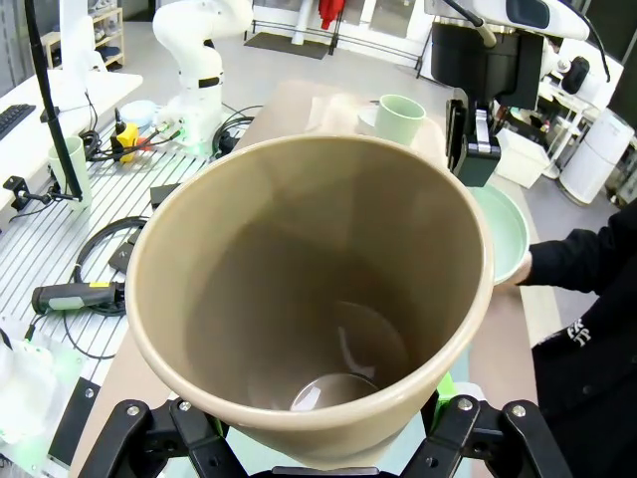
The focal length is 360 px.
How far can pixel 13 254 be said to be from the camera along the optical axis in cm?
58.8

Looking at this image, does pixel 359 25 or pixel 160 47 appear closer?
pixel 160 47

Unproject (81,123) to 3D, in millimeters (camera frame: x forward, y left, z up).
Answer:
(832, 696, 355)

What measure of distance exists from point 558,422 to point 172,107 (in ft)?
3.55

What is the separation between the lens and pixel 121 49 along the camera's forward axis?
105.34 inches

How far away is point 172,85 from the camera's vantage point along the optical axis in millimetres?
2602

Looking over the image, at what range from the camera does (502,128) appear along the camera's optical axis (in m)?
2.50

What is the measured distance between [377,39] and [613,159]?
9.189 feet

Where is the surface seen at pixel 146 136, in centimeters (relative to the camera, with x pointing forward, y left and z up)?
(90.2, 49.6, 31.2)

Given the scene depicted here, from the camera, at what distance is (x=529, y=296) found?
1769 mm

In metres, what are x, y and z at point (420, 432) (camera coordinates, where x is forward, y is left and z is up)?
(0.390, -0.119, -0.225)

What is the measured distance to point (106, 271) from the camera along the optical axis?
0.62 m

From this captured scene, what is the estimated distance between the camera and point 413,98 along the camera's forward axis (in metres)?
3.17

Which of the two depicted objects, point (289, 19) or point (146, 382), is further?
point (289, 19)

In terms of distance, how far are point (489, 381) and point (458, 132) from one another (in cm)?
36.4

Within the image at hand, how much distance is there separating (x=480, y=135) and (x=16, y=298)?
2.646 feet

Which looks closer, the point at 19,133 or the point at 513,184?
the point at 19,133

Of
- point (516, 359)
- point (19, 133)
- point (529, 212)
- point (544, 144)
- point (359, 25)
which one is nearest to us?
point (516, 359)

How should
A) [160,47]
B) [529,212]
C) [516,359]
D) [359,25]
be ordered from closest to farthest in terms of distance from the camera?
[516,359], [529,212], [160,47], [359,25]

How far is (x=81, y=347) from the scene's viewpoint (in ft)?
1.68

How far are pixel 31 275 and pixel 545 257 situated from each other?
3.185ft

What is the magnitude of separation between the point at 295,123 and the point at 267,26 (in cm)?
372.6

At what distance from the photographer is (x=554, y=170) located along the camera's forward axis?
2.75 m
